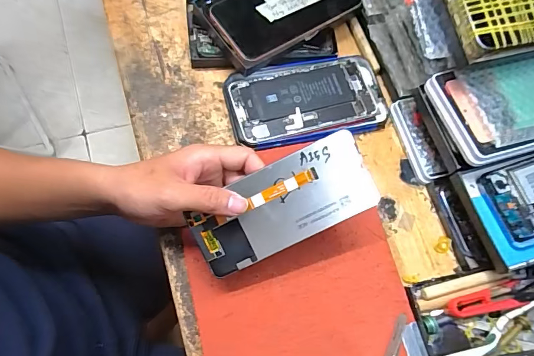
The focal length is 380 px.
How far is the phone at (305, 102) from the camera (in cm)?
42.8
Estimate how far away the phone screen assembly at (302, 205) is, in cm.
32.6
